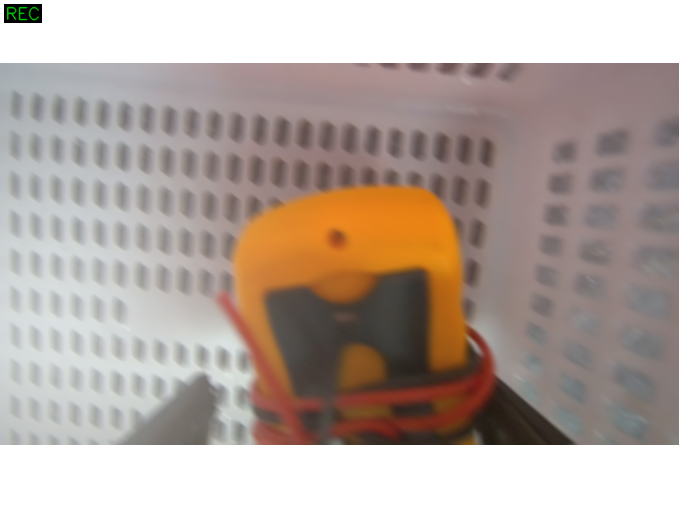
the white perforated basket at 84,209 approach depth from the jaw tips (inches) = 2.4
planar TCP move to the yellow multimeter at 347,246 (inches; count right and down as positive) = 0.1, -2.2
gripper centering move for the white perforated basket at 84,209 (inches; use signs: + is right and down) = -5.0, -1.6
